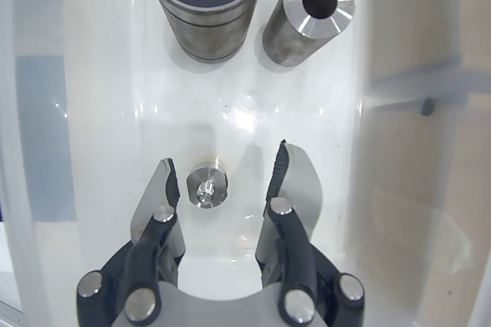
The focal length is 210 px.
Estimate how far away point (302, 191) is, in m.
0.10
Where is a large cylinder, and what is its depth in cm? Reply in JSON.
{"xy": [314, 8], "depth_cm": 10.7}
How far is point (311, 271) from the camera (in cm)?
6.6
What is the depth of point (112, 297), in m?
0.07
